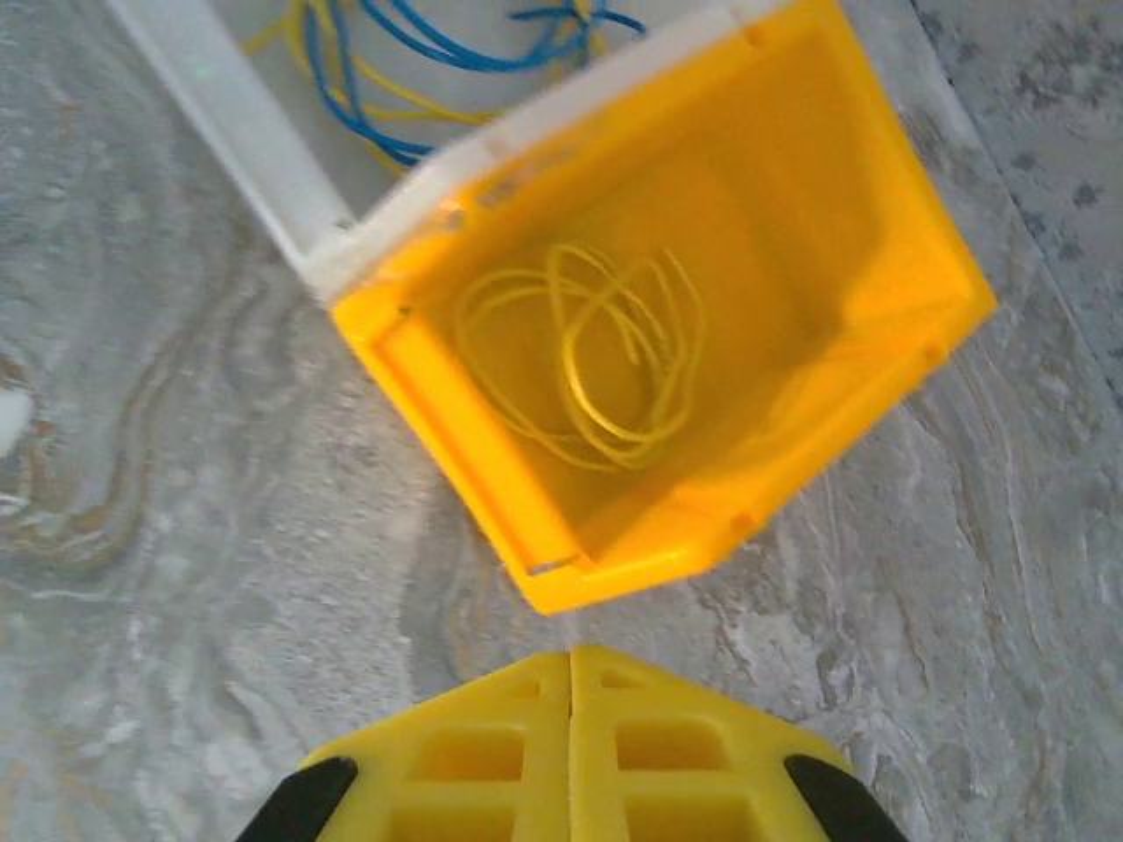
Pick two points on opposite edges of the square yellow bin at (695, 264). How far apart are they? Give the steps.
Physical size ≈ 18.1 cm
Edges: (436, 454), (906, 141)
Size in pixels = sqrt((906 - 436)^2 + (454 - 141)^2) = 565 px
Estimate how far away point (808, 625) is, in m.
0.290
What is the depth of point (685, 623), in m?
0.273
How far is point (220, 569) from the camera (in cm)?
22.4
